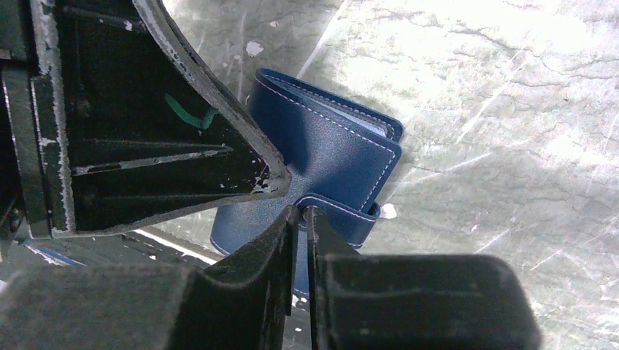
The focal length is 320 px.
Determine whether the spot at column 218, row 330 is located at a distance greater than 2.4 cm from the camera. Yes
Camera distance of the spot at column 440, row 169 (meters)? Close to 0.152 m.
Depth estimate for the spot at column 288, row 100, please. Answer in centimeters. The depth is 14.1 cm.
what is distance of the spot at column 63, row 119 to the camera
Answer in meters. About 0.074 m.
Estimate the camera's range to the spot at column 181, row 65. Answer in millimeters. About 86 mm from the camera.
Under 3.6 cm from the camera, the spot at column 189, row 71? No
